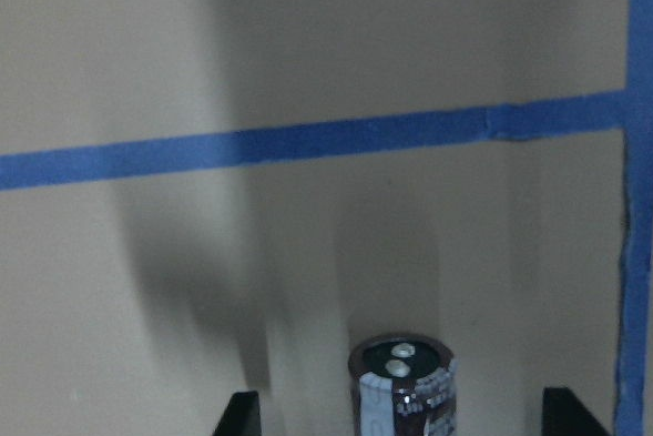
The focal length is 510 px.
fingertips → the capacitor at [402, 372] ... 2.7 centimetres
